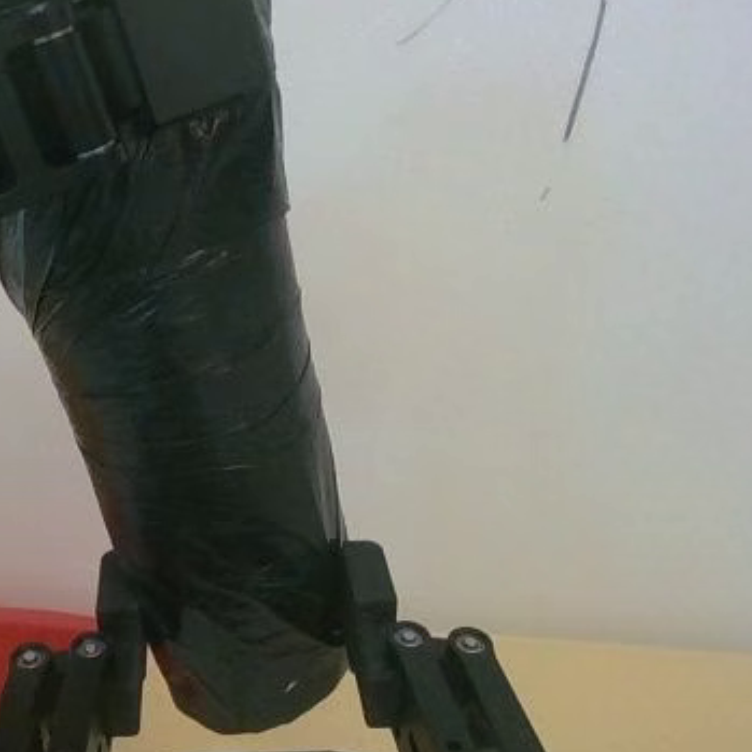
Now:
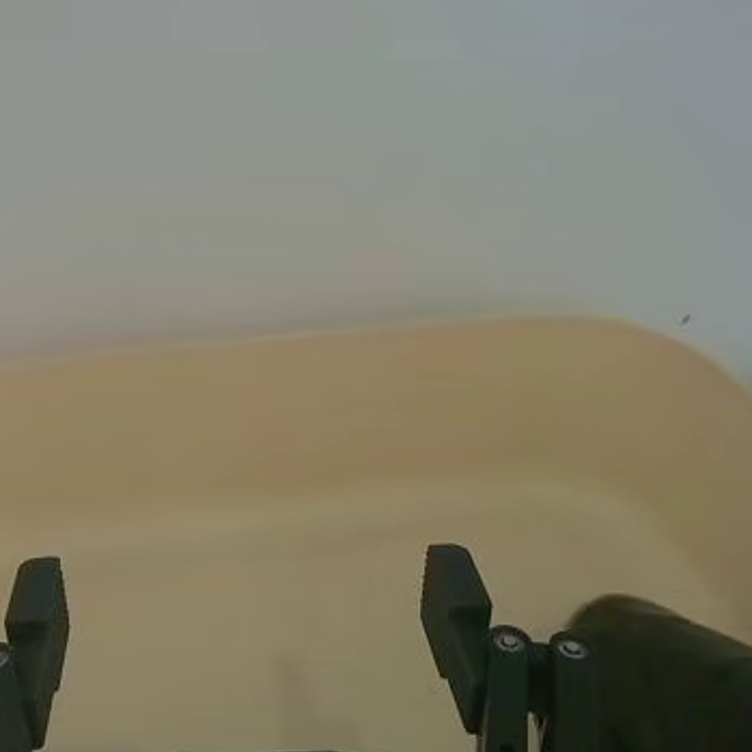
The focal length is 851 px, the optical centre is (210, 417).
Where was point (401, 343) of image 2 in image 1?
[697, 671]
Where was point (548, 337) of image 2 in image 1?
out of view
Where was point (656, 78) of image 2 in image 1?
out of view
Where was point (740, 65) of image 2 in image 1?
out of view
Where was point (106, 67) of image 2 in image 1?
[484, 433]
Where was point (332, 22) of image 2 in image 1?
[658, 425]
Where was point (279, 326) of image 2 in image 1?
[582, 639]
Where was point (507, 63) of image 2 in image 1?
out of view
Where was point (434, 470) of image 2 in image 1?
out of view
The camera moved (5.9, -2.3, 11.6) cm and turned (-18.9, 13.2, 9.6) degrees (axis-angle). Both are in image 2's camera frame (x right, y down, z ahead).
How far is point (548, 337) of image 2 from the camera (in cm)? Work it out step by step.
Same point in image 1: out of view, so can't triangulate
Depth by eye: about 30.1 cm
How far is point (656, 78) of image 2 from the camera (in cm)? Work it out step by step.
Same point in image 1: out of view, so can't triangulate
Depth by eye: about 27.8 cm
